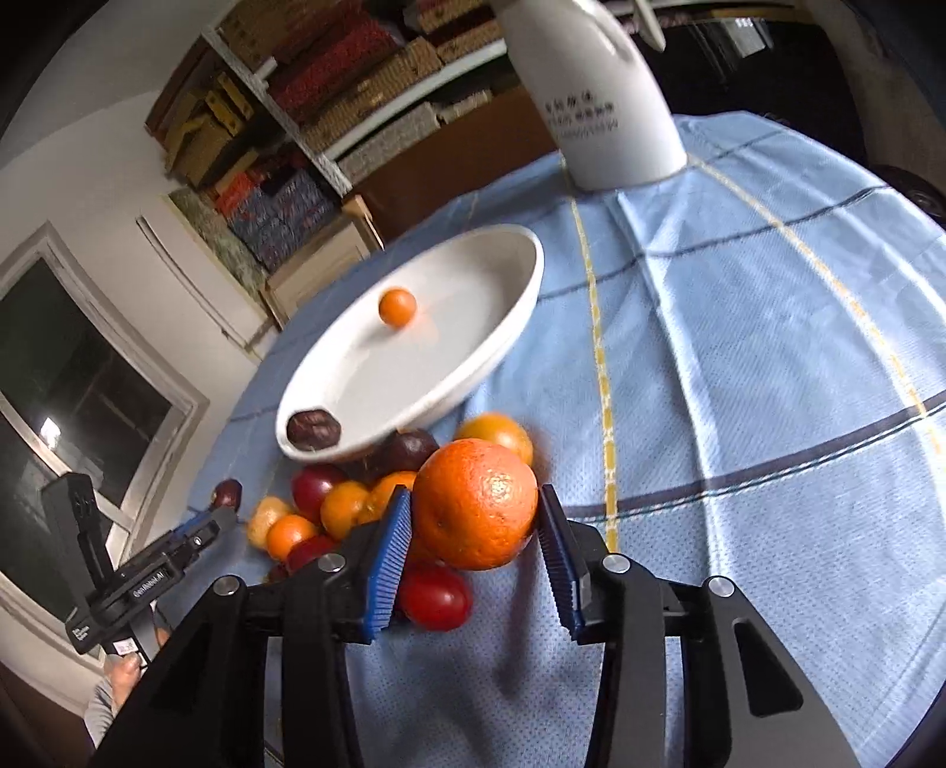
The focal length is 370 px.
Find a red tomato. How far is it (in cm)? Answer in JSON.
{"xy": [435, 598], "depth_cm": 12.5}
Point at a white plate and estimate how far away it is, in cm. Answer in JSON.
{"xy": [382, 380], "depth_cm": 29.3}
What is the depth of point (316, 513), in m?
0.203
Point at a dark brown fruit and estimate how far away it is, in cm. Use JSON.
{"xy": [310, 430], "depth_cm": 23.2}
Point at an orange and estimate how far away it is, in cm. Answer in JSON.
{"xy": [474, 497], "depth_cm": 10.6}
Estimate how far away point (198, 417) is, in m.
1.116
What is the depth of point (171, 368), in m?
1.027
